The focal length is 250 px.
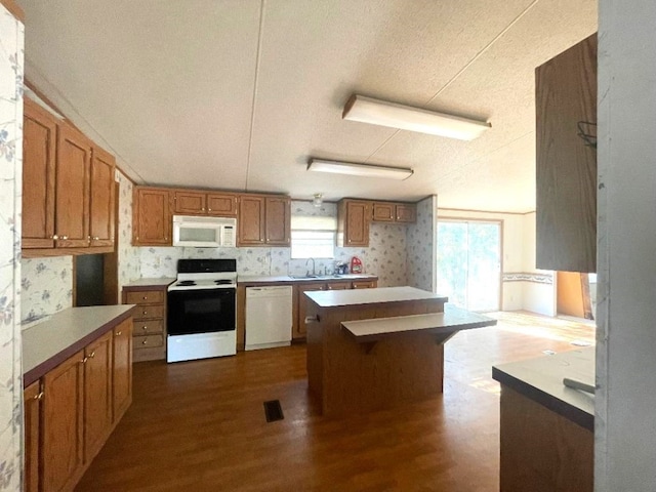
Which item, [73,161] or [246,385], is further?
[246,385]

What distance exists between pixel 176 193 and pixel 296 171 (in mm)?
1809

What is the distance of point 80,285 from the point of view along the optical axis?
277cm

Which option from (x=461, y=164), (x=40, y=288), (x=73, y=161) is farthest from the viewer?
(x=461, y=164)

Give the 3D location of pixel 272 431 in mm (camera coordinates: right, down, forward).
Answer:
(-430, 1426, 1944)

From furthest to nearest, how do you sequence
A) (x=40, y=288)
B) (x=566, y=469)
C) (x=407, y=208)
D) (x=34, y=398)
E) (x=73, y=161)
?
(x=407, y=208) > (x=40, y=288) > (x=73, y=161) > (x=34, y=398) > (x=566, y=469)

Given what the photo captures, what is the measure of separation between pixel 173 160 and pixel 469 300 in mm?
5937

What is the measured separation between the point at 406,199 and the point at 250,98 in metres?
3.52

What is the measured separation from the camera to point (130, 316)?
86.4 inches

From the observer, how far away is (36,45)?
3.76 feet

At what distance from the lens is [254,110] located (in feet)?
5.57

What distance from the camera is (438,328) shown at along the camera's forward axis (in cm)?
197

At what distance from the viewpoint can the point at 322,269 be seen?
4555 millimetres

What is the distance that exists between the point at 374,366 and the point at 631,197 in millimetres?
2154

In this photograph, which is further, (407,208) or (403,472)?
(407,208)

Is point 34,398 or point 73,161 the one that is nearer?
point 34,398

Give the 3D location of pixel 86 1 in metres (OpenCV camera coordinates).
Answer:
(-0.92, -0.93, 0.96)

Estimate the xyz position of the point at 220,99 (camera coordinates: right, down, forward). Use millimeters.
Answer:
(-670, -914, 1578)

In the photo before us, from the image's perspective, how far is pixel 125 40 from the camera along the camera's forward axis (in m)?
1.13

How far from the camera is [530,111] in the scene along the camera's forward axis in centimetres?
179

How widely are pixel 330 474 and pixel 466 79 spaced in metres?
2.52

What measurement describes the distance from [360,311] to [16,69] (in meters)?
2.24

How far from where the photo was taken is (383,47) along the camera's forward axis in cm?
122
